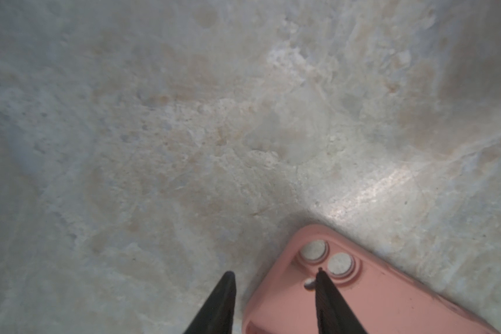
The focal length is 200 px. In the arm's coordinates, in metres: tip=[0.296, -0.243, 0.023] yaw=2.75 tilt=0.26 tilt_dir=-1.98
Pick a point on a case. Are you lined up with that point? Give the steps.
Case: pixel (363, 295)
Going straight down, the gripper lands at: (273, 272)
Error right in the picture ≈ 0.052 m
Error up in the picture ≈ -0.019 m
Picture right, in the arm's axes = (cos(yaw), sin(yaw)) = (cos(2.75), sin(2.75)) = (-0.924, 0.382)
Picture up, in the arm's axes = (-sin(yaw), cos(yaw)) = (-0.382, -0.924)
Move = error right × picture right + error up × picture up = 0.052 × (-0.924, 0.382) + (-0.019) × (-0.382, -0.924) = (-0.041, 0.037) m
Target = tip + move = (0.296, -0.243) + (-0.041, 0.037) = (0.255, -0.206) m
Length of the move = √((-0.041)² + 0.037²) = 0.055 m
Lined up (within 0.02 m)? 0.055 ≥ 0.02, so no
